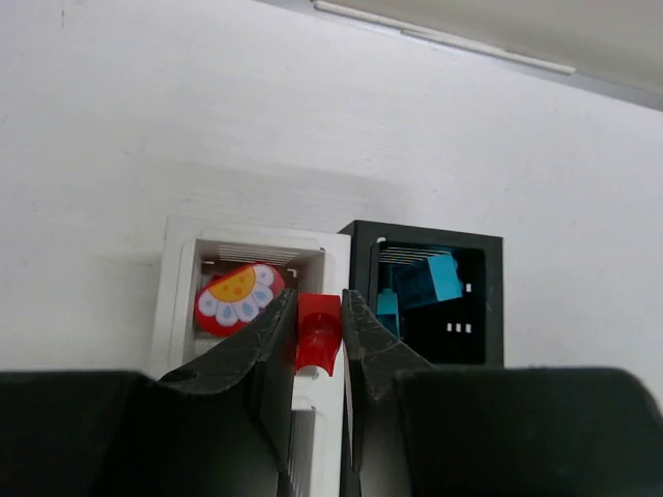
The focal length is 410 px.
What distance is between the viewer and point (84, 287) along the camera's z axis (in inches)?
12.76

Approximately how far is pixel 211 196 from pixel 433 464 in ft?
1.156

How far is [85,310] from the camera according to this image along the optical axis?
32.2cm

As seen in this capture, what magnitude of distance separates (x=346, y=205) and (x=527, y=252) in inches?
8.08

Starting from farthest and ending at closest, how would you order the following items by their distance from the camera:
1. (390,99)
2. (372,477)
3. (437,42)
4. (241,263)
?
(437,42)
(390,99)
(241,263)
(372,477)

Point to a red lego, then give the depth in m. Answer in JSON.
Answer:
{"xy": [318, 331], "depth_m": 0.139}

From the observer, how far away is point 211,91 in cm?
37.4

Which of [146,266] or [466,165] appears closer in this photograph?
[146,266]

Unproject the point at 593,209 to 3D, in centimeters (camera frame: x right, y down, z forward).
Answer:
(29.8, -5.2, 46.3)

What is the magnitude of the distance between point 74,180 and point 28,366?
0.150m

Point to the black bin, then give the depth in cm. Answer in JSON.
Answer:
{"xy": [487, 259], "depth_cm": 26.9}

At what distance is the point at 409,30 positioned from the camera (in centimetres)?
44.5

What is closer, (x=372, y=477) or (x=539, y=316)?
(x=372, y=477)

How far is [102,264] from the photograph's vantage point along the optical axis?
1.081ft

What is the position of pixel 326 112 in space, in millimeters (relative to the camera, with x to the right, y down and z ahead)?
(-8, -140, 399)

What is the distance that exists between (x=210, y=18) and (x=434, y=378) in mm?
441

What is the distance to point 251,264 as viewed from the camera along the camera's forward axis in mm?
280

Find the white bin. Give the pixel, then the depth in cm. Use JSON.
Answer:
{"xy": [178, 290], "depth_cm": 21.9}

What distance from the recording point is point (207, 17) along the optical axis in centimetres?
38.4

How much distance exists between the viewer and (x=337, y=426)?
23.1 centimetres
